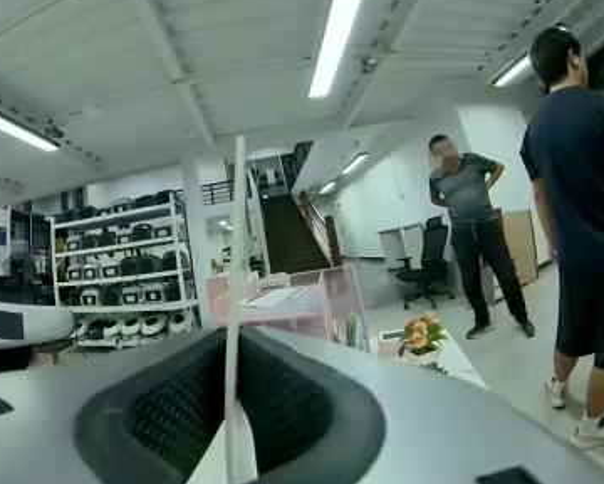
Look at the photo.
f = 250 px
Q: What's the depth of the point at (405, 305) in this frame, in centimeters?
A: 330.6 centimeters.
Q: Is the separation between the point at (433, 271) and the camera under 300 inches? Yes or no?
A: Yes.
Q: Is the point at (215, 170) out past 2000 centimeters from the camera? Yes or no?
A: No.
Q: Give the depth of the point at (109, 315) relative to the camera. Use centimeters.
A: 291.1 centimeters.
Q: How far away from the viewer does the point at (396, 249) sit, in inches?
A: 184.9 inches.
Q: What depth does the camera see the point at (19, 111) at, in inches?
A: 53.1 inches.
